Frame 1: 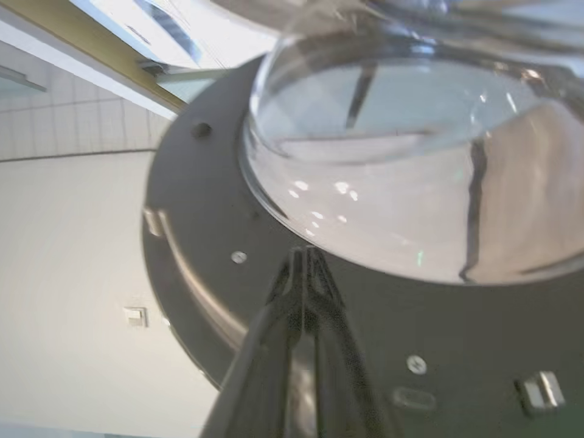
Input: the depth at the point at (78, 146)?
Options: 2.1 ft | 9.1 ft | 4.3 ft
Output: 4.3 ft
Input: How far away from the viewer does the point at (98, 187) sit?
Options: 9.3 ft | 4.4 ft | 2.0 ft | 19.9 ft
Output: 4.4 ft
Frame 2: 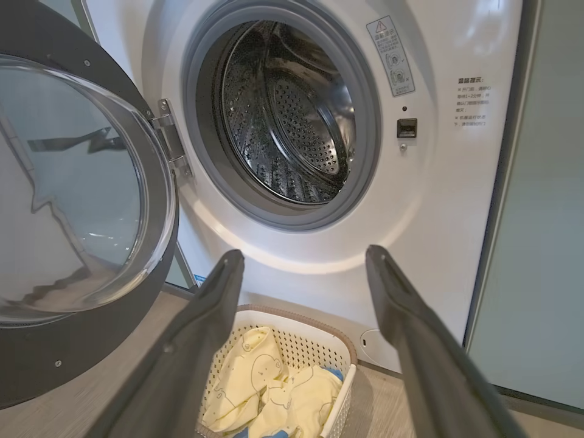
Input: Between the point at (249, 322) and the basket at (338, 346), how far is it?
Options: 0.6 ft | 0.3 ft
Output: 0.6 ft
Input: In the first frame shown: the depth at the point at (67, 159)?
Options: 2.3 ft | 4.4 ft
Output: 4.4 ft
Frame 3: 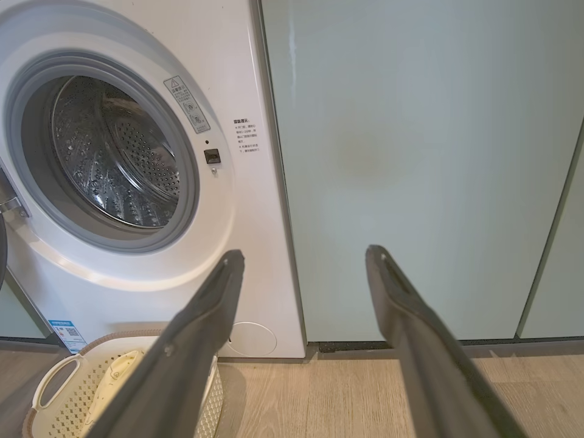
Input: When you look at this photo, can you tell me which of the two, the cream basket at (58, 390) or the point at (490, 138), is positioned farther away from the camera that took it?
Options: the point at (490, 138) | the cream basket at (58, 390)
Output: the cream basket at (58, 390)
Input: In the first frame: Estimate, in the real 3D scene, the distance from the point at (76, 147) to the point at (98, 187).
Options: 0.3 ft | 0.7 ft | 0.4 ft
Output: 0.7 ft
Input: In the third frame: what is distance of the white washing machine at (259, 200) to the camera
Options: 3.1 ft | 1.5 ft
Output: 1.5 ft
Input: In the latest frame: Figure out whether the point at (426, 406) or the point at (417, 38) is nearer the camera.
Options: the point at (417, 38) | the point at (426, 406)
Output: the point at (426, 406)
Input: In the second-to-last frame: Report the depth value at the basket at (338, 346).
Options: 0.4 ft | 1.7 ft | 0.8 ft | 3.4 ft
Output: 1.7 ft
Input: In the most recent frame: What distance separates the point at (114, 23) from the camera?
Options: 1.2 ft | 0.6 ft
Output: 1.2 ft
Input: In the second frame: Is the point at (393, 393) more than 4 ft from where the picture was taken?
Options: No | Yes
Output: No
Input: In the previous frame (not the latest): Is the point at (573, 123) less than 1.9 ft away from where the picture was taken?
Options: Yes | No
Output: Yes
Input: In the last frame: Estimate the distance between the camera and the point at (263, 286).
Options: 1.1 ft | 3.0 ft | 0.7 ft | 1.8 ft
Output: 1.8 ft
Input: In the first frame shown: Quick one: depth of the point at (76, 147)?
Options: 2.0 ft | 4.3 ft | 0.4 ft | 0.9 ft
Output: 4.3 ft
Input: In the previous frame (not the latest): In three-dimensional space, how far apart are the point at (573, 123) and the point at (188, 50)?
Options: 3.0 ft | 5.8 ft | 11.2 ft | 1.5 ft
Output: 1.5 ft
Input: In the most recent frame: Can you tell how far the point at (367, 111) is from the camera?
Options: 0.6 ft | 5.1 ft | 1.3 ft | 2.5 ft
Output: 1.3 ft
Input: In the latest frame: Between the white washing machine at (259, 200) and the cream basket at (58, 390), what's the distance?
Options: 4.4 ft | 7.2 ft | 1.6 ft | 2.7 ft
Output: 1.6 ft
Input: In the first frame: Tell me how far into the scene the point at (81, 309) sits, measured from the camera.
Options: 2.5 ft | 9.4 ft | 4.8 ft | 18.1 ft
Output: 4.8 ft
